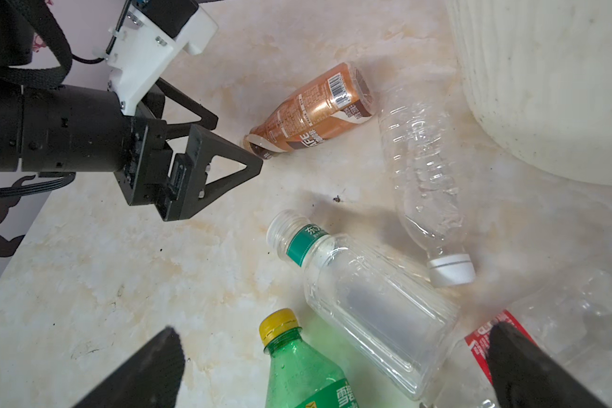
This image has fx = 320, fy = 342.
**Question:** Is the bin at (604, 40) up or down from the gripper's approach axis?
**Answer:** Up.

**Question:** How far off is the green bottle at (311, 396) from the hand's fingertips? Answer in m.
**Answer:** 0.140 m.

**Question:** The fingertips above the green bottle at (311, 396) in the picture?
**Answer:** Yes.

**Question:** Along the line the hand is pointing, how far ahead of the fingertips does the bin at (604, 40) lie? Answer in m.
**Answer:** 0.068 m.

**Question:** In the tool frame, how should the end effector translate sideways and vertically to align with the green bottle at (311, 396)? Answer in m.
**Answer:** 0.013 m to the left, 0.128 m down.

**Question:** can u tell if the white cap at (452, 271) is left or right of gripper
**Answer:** Right.

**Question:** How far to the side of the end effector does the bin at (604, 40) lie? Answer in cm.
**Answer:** 10.8 cm to the right.

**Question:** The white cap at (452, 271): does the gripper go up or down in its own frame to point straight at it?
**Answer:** Down.

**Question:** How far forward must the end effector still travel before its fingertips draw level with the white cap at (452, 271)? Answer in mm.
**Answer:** 103 mm.

